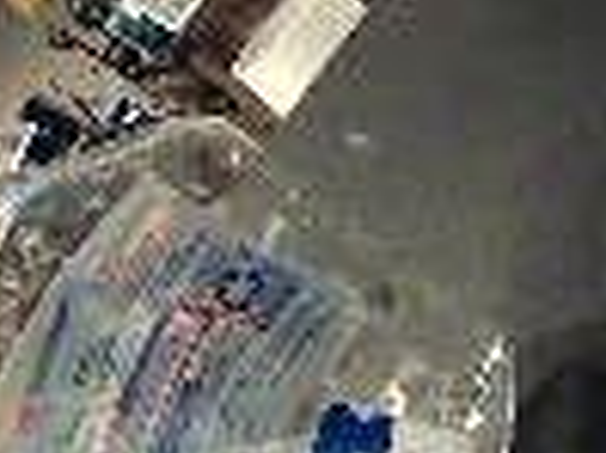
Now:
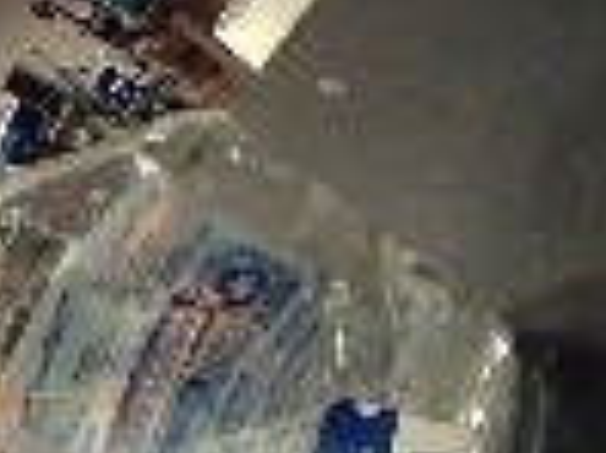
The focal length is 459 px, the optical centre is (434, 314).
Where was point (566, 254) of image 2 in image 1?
[582, 303]
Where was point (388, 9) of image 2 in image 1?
[408, 59]
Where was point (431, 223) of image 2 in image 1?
[449, 269]
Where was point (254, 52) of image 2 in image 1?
[273, 94]
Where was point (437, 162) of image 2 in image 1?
[459, 213]
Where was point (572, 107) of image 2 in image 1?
[586, 162]
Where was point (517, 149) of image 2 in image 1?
[535, 203]
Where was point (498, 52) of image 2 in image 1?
[515, 106]
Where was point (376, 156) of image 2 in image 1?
[400, 205]
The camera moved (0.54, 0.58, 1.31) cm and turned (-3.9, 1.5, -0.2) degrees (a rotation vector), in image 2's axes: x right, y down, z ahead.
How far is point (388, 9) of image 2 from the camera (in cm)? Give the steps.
Same point in image 1: (408, 59)
Lens distortion: too large to triangulate
Depth by eye ≈ 28.5 cm
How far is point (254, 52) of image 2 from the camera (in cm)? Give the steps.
Same point in image 1: (273, 94)
Lens distortion: too large to triangulate
Depth by eye ≈ 73.7 cm
